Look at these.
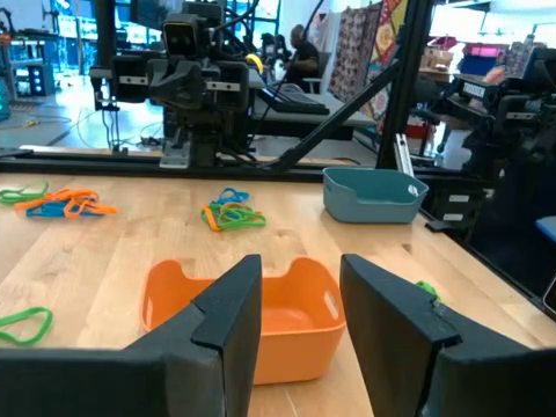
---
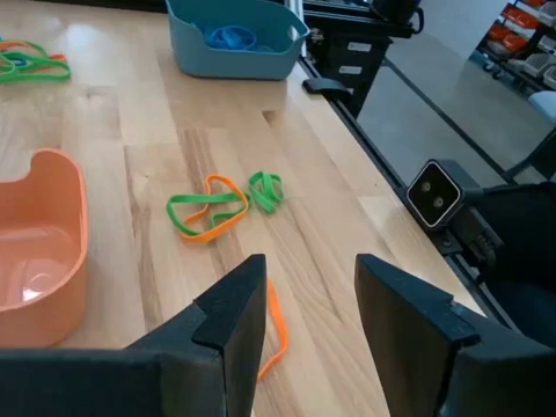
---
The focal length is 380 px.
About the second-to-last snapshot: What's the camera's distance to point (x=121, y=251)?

44 cm

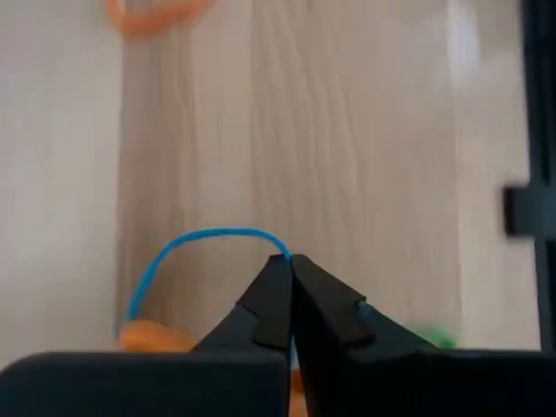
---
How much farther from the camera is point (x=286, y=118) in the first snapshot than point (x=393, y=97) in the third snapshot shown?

87 cm

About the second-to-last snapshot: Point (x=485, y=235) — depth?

28 cm

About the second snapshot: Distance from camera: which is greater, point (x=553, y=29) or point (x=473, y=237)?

Point (x=553, y=29)

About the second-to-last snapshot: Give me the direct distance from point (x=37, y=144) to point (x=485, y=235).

35 cm

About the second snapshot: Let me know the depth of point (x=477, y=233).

29 cm

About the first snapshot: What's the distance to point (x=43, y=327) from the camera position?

30 cm

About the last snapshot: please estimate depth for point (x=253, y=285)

8 cm

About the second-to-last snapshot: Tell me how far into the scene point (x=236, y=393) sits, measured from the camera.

7 cm

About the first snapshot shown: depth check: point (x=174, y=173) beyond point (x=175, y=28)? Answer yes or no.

Yes

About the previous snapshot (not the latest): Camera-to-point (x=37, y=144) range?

29 cm

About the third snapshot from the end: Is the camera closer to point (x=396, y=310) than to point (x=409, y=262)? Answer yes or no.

Yes

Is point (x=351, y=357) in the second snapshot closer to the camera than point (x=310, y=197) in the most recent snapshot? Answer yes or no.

No

